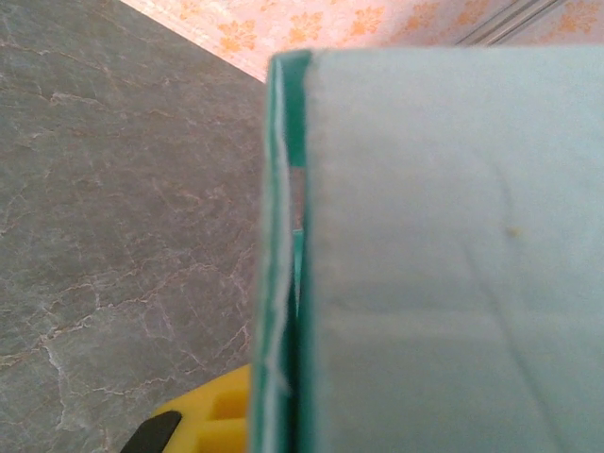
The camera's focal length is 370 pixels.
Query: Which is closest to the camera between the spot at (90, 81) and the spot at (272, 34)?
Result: spot at (90, 81)
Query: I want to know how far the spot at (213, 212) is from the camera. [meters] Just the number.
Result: 0.330
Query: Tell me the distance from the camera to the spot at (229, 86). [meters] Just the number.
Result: 0.462
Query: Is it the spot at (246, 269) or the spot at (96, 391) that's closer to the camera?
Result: spot at (96, 391)
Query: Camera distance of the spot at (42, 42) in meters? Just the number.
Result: 0.268
